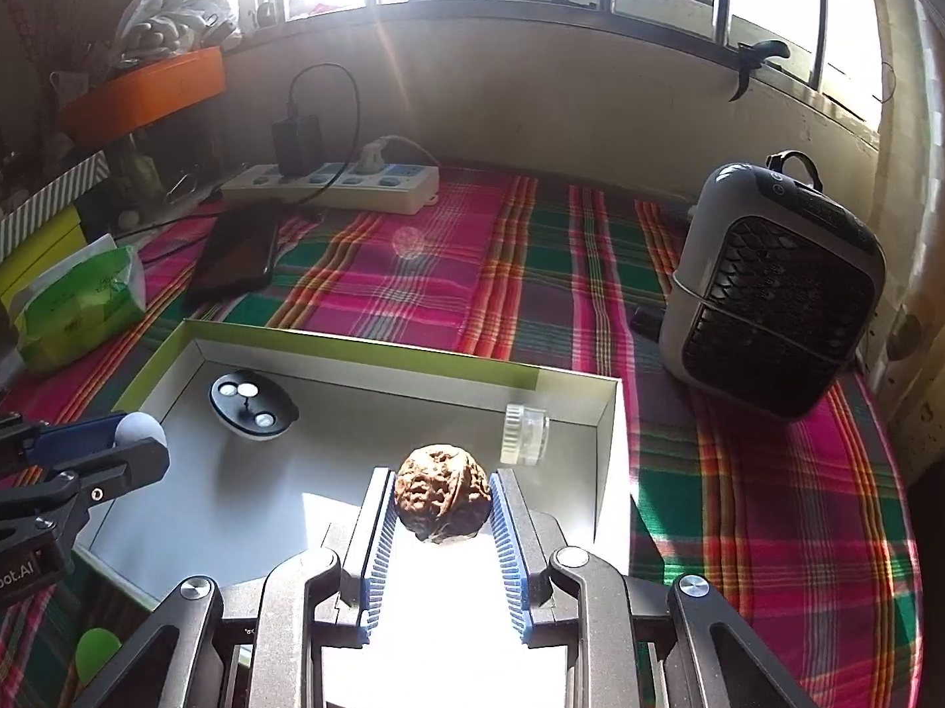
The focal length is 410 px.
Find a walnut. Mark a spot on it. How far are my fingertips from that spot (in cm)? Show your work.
Where the fingertips would meet: at (442, 490), depth ≈ 12.9 cm
Walnut: at (440, 488), depth ≈ 10.6 cm
Forward = object depth - fingertip depth = 10.6 - 12.9 = -2.3 cm
Right of the fingertips ≈ -0.1 cm
Down from the fingertips ≈ -0.7 cm
Total distance = sqrt(forward^2 + right^2 + down^2) = sqrt((-2.3)^2 + (-0.1)^2 + (-0.7)^2) = 2.4 cm
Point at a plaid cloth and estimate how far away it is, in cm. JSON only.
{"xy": [532, 300], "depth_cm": 26.5}
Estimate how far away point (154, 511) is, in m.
0.161
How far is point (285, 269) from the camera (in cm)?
29.7
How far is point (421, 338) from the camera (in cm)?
24.1
